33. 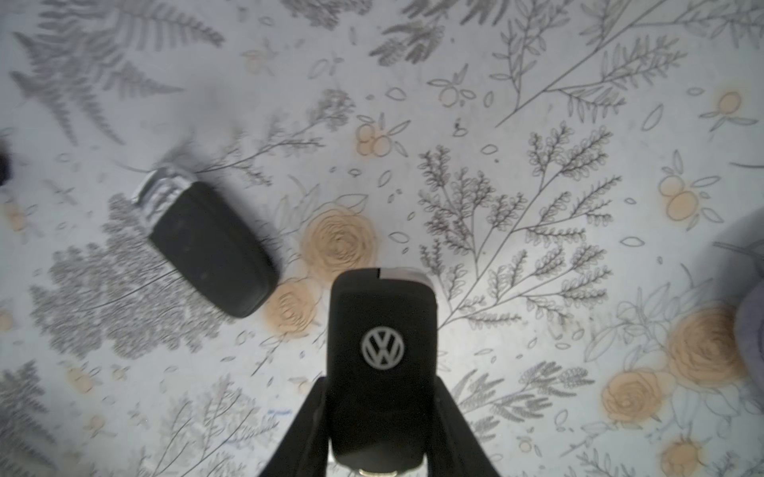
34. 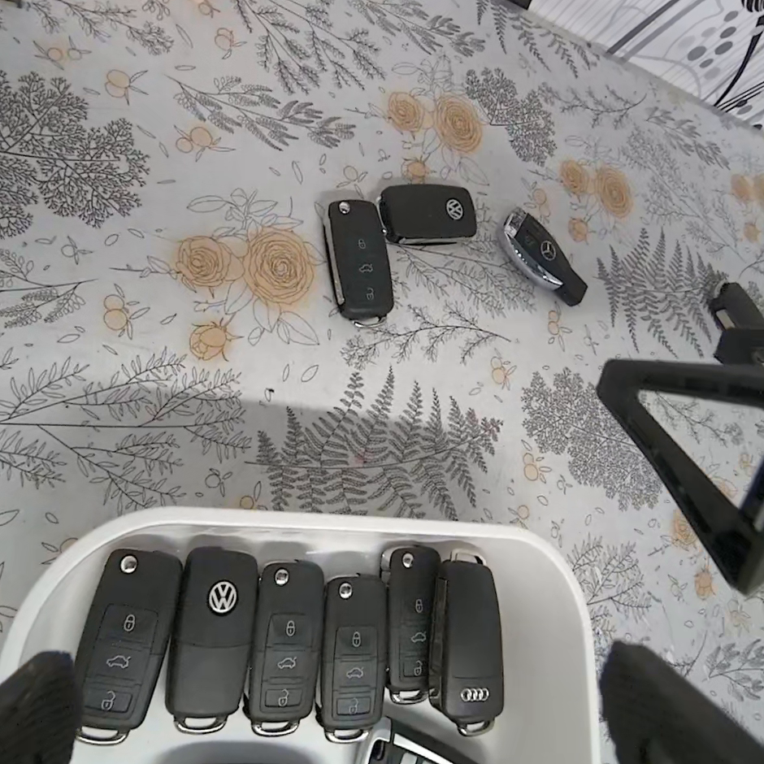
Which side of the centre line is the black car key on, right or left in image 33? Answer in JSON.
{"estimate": "left"}
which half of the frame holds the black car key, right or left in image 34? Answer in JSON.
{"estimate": "left"}
